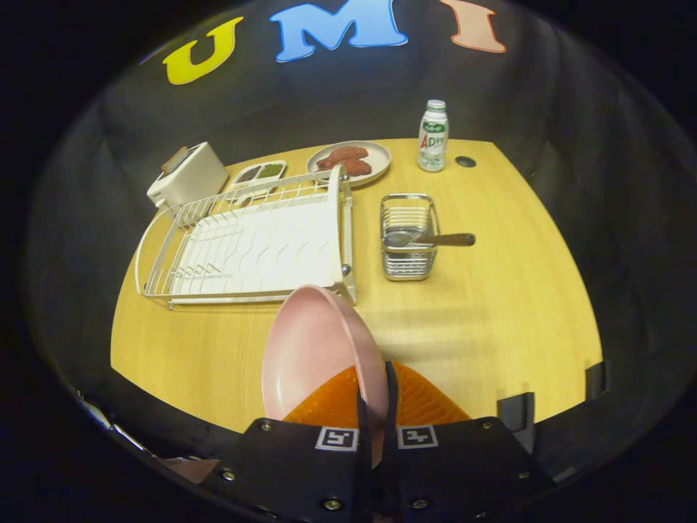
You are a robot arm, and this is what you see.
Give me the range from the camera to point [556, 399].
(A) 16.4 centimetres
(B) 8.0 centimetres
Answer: A
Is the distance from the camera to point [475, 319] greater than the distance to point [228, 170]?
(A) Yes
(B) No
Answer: B
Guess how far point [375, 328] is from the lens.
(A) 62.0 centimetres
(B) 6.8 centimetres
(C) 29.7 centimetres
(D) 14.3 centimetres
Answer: C
